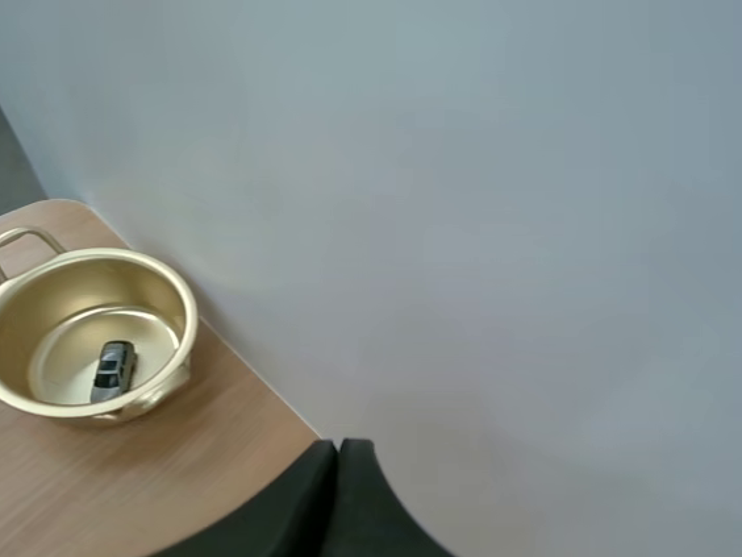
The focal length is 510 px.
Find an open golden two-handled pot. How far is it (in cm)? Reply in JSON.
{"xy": [1, 382], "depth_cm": 35.8}
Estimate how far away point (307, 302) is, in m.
0.332
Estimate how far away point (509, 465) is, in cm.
26.5
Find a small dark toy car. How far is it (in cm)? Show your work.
Location: (111, 370)
Edges: (96, 369), (130, 377)
Span in the image = sqrt((130 - 96)^2 + (377 - 369)^2) = 35 px
True span: about 2.6 cm
Distance = focal length * true span / span in the image = 510 * 2.6 / 35 = 37.9 cm
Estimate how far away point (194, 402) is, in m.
0.450
